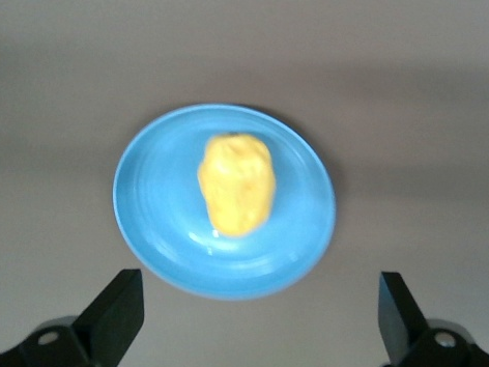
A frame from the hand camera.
Standing equally far from each, which of the yellow potato or the blue plate at (163, 221) would call for the shorter focal length to fill the shot?
the blue plate
Assuming x increases rightward, does the blue plate at (163, 221) have a smaller x-coordinate than the image's centre pixel?
yes
